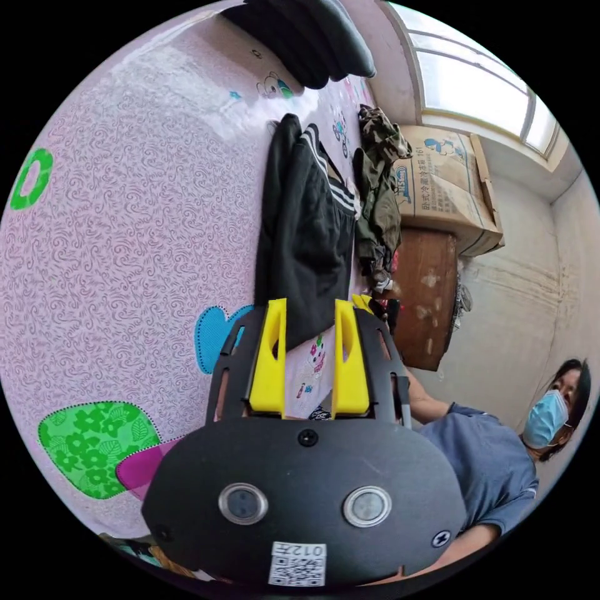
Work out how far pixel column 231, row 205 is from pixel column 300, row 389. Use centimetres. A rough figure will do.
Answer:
Roughly 41 centimetres in a straight line.
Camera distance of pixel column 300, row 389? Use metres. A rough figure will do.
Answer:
Around 0.41 metres.
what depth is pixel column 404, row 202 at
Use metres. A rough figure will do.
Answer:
The depth is 1.05 metres.
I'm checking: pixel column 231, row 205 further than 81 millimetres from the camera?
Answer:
yes
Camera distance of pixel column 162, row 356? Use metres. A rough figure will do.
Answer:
Roughly 0.13 metres from the viewpoint.
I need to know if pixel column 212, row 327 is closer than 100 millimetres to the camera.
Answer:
no
